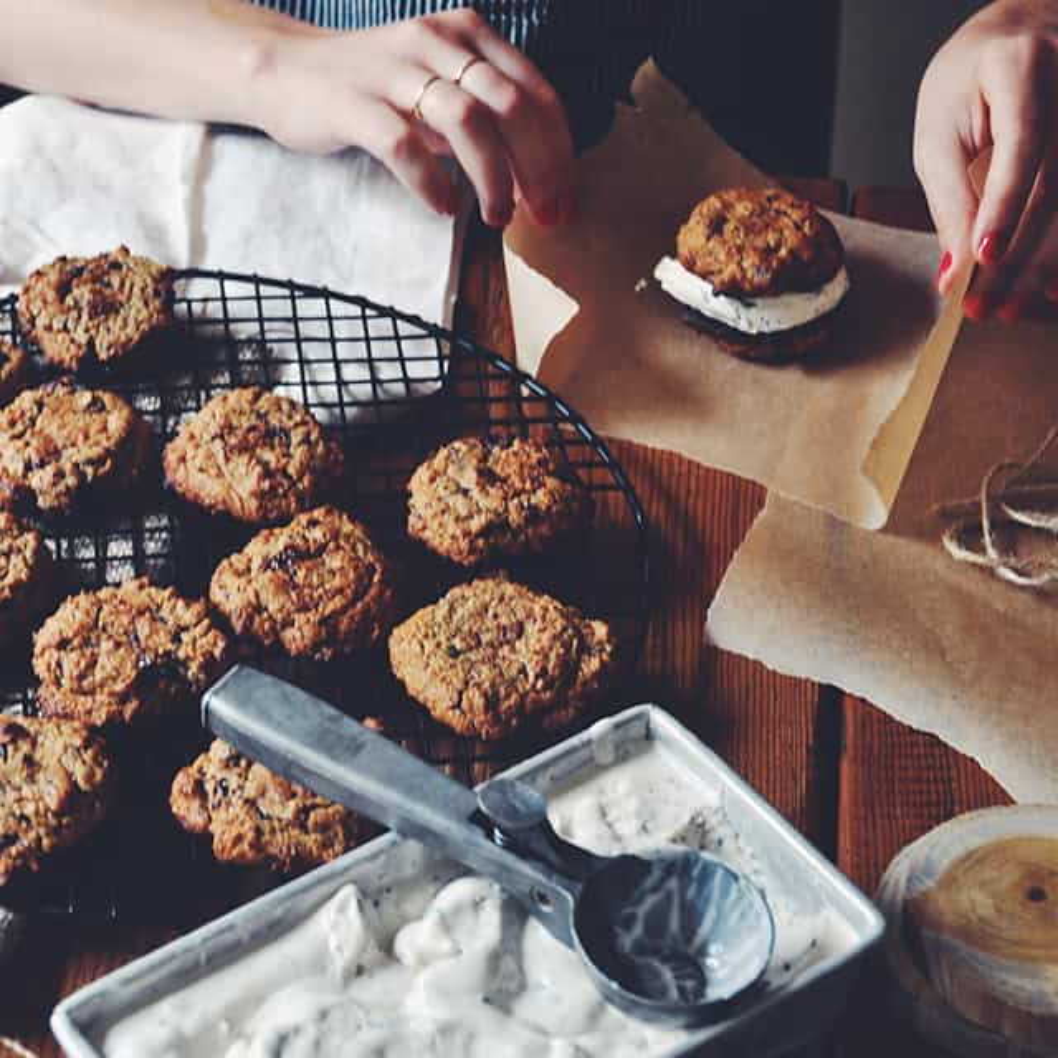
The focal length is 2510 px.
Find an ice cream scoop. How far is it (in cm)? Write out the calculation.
Location: (514, 845)
Edges: (207, 691), (757, 979)
Apparent size = sqrt((757 - 207)**2 + (979 - 691)**2) = 621 px
Real size ~ 17.5 cm
Depth = focal length * real size / apparent size = 2510 * 17.5 / 621 = 70.7 cm
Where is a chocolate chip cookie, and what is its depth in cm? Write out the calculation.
Location: (501, 658)
Edges: (390, 653), (614, 665)
Apparent size = sqrt((614 - 390)**2 + (665 - 653)**2) = 224 px
Real size ~ 7.7 cm
Depth = focal length * real size / apparent size = 2510 * 7.7 / 224 = 86.3 cm
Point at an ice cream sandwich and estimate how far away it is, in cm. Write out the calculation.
Location: (757, 273)
Edges: (680, 233), (835, 311)
Apparent size = sqrt((835 - 680)**2 + (311 - 233)**2) = 174 px
Real size ~ 7.3 cm
Depth = focal length * real size / apparent size = 2510 * 7.3 / 174 = 105.3 cm
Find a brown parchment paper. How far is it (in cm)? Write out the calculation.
Location: (680, 367)
Edges: (518, 219), (911, 447)
Apparent size = sqrt((911 - 518)**2 + (447 - 219)**2) = 454 px
Real size ~ 19.2 cm
Depth = focal length * real size / apparent size = 2510 * 19.2 / 454 = 106.1 cm
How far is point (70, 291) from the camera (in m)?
1.021
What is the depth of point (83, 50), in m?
1.136
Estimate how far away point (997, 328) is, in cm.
107.0
